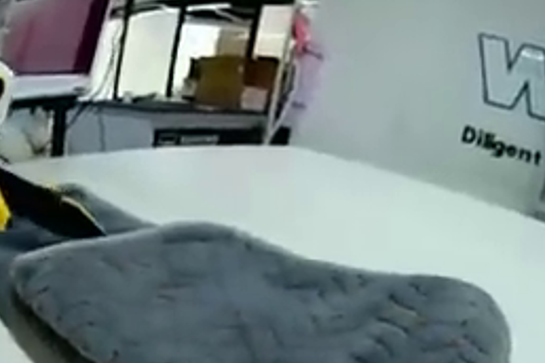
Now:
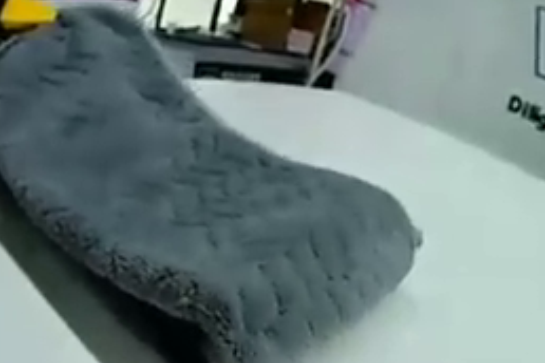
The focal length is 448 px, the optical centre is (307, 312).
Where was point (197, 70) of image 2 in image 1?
[157, 138]
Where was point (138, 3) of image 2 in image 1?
[91, 75]
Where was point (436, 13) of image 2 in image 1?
[382, 55]
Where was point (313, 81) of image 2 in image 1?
[270, 138]
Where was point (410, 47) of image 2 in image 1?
[361, 92]
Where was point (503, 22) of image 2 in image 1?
[448, 55]
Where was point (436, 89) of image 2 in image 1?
[390, 131]
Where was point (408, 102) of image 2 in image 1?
[365, 147]
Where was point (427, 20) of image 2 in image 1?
[374, 63]
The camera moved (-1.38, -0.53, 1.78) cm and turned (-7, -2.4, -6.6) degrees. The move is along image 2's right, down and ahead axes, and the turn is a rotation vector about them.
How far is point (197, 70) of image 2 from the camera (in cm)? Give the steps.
Match in image 1: (157, 138)
Lens distortion: too large to triangulate
Estimated depth ≈ 203.0 cm
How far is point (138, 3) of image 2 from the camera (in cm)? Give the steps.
Match in image 1: (91, 75)
Lens distortion: too large to triangulate
Estimated depth ≈ 66.6 cm
